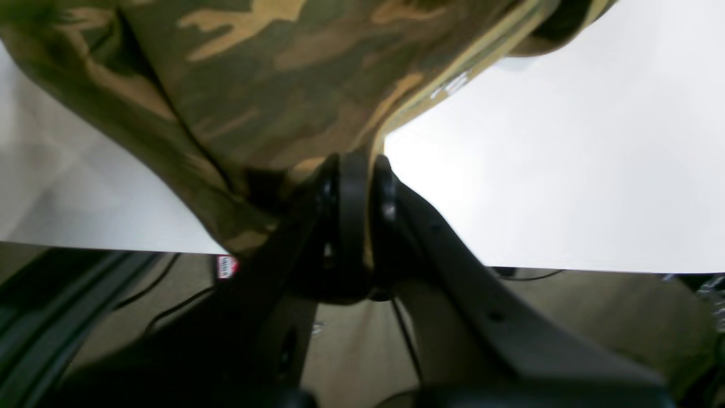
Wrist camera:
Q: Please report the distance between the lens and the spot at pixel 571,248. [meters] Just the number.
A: 0.233
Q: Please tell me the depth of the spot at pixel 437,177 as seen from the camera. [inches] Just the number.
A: 7.6
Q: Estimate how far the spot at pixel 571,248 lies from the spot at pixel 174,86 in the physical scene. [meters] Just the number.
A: 0.274
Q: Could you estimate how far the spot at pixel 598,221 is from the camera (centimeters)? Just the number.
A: 22.8
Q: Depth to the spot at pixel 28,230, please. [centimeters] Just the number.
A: 16.4
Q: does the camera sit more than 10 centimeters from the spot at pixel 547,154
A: yep
